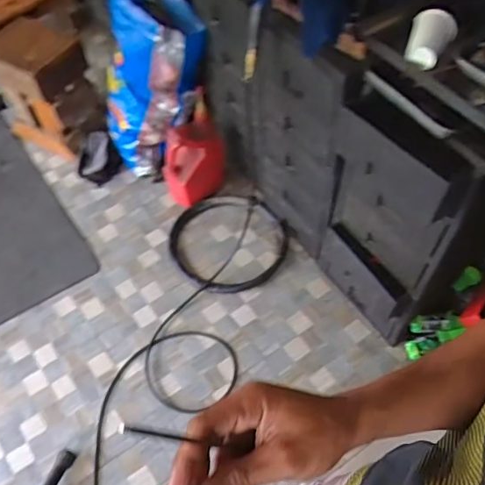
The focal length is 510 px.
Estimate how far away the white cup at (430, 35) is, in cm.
96.0
